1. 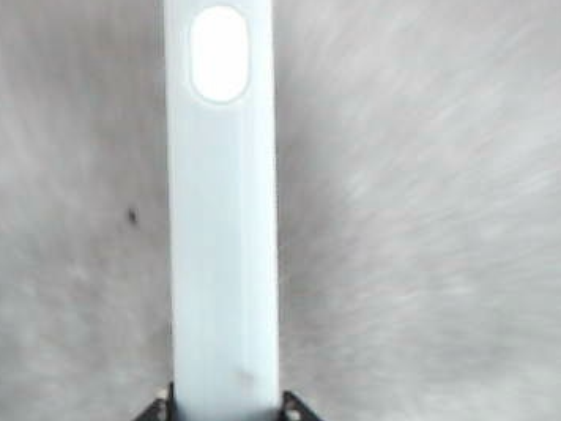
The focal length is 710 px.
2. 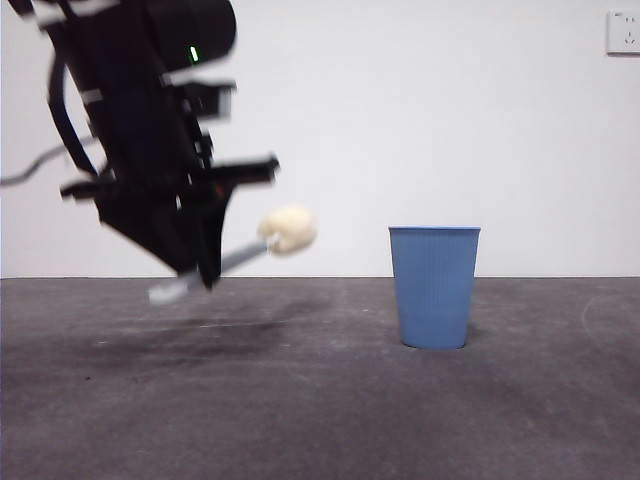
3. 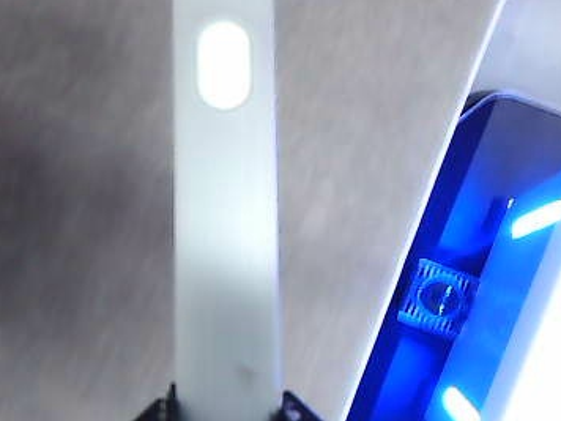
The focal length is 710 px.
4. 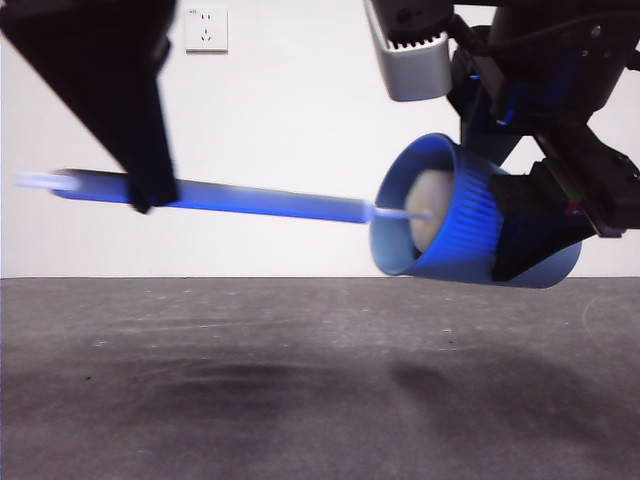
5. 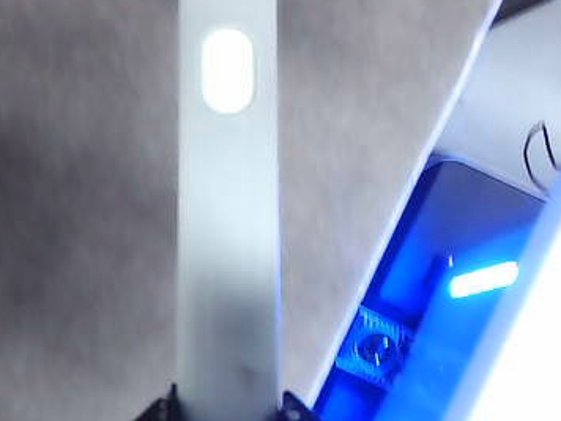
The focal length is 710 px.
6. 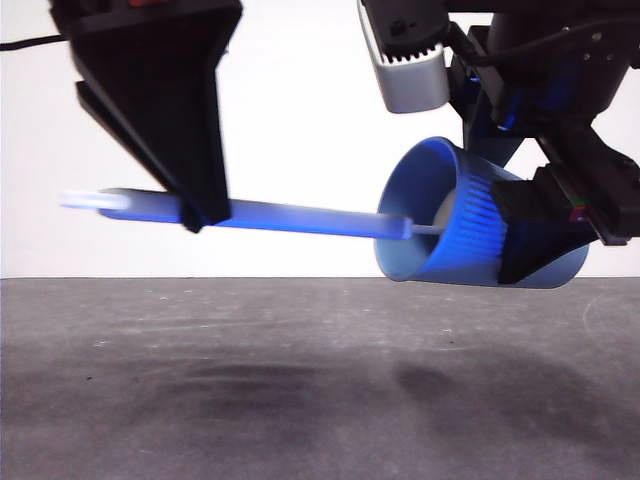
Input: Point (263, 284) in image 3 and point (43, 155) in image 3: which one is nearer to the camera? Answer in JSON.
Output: {"estimate": "point (263, 284) in image 3"}
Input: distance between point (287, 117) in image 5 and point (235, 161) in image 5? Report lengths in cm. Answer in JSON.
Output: {"estimate_cm": 13.4}
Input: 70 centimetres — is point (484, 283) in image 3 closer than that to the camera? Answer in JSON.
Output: {"estimate": false}
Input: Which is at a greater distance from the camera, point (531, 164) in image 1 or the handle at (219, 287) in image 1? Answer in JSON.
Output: {"estimate": "point (531, 164) in image 1"}
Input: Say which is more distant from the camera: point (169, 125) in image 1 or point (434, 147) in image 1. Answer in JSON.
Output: {"estimate": "point (434, 147) in image 1"}
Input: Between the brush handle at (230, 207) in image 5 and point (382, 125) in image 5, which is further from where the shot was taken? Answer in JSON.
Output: {"estimate": "point (382, 125) in image 5"}
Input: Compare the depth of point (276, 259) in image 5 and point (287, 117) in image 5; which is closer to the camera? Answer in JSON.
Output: {"estimate": "point (276, 259) in image 5"}
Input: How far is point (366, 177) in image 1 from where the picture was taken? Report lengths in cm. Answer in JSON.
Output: {"estimate_cm": 20.9}
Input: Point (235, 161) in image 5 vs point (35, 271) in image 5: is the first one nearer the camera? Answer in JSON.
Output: {"estimate": true}
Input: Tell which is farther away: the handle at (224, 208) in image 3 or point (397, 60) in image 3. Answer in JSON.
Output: {"estimate": "point (397, 60) in image 3"}
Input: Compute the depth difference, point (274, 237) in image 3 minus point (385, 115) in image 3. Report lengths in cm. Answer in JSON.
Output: {"estimate_cm": -13.8}
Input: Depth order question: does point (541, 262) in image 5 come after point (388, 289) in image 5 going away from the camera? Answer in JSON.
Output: {"estimate": false}
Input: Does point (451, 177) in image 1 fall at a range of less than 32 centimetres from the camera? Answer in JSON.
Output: {"estimate": true}
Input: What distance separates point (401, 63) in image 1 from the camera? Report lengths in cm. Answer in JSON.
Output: {"estimate_cm": 21.8}
